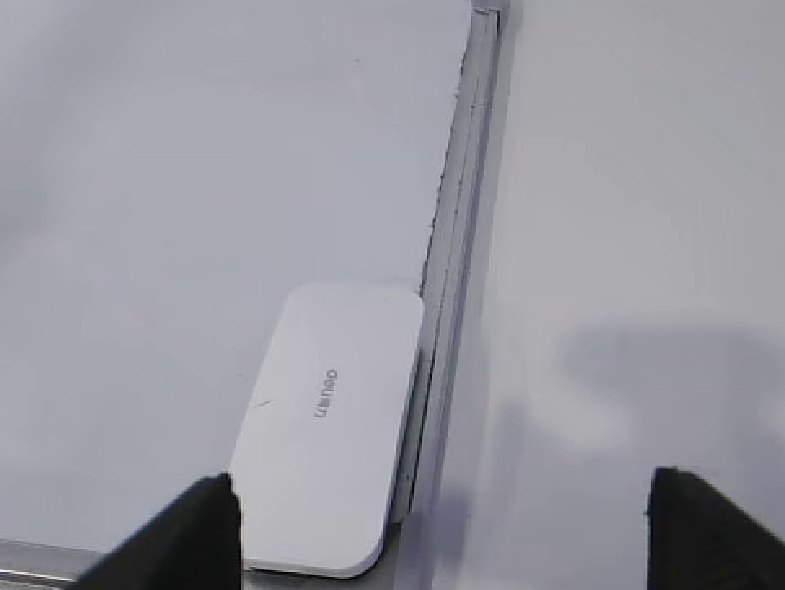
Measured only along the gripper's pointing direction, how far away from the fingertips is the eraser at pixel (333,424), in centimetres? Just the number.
17

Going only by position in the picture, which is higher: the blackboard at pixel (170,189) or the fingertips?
the blackboard at pixel (170,189)

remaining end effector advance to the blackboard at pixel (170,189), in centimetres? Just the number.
33

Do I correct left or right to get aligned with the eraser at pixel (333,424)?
left

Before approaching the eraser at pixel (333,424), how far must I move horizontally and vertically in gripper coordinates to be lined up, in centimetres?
left 4 / down 8

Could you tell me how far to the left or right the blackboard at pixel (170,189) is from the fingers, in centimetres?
left 14

